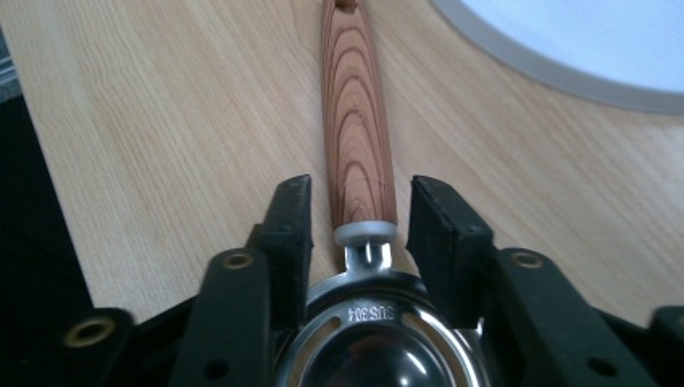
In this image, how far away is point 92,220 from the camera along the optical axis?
128mm

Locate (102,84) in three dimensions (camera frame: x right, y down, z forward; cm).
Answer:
(-10.3, -4.7, 15.1)

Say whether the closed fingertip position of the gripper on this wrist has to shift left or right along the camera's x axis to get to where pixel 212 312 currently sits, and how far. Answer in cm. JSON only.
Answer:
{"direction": "left", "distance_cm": 3.0}

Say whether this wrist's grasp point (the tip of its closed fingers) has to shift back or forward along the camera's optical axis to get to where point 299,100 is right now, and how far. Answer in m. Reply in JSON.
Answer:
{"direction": "forward", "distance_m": 0.032}

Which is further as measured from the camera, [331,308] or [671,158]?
[671,158]

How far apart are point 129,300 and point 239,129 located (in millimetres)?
73

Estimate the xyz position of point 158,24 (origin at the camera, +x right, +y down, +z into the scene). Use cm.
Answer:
(-8.5, -7.9, 16.2)

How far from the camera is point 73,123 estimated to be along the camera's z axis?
14.4 centimetres

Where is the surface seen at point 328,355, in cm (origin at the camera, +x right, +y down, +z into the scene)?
(-0.4, 4.6, 9.9)

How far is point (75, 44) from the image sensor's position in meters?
0.159

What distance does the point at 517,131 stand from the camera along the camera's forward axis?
13.7 cm

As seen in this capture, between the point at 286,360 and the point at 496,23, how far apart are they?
0.482 feet

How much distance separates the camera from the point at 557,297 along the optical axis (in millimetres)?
60

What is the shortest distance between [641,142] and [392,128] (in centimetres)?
9.6

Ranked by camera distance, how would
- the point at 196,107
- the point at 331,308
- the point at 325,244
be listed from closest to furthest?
the point at 331,308, the point at 325,244, the point at 196,107

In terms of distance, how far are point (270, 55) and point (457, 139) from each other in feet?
0.288

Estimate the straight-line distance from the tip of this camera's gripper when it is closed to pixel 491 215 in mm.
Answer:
47

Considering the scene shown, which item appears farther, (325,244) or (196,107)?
(196,107)

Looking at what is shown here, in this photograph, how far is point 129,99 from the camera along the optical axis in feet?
0.484

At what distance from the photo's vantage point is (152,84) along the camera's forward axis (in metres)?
0.150

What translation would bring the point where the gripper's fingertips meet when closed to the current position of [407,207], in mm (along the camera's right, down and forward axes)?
(15, -1, 15)

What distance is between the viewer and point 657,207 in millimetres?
125

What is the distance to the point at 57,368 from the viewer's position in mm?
50

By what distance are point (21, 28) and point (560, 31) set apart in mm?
240

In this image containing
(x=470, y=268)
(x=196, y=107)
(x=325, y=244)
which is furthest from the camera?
(x=196, y=107)

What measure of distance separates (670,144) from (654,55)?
0.116 feet

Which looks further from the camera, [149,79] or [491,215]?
[149,79]
